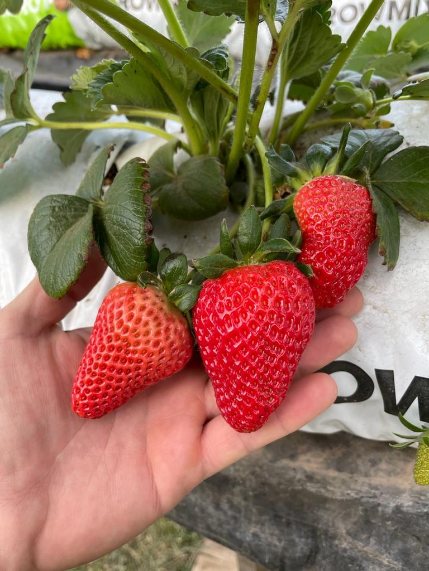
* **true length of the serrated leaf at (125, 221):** 46 millimetres.
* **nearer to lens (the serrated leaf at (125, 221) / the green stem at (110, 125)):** The serrated leaf.
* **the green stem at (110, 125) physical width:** 3 millimetres.
